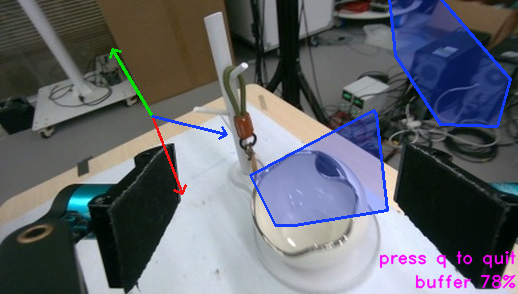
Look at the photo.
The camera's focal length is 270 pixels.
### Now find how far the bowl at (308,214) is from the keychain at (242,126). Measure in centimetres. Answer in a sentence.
It comes to 14.2 centimeters.

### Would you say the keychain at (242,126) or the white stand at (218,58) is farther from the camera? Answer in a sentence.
The keychain is the more distant one.

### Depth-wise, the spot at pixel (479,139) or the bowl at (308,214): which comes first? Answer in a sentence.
The bowl at (308,214) is closer to the camera.

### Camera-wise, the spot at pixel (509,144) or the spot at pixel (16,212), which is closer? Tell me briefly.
The spot at pixel (16,212), I think.

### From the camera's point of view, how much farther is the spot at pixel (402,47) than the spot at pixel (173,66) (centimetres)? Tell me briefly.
Around 33.5 centimeters deeper.

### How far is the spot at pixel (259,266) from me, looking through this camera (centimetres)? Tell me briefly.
34.0 centimeters or so.

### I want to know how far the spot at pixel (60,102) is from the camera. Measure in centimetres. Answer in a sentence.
The depth is 191.6 centimeters.

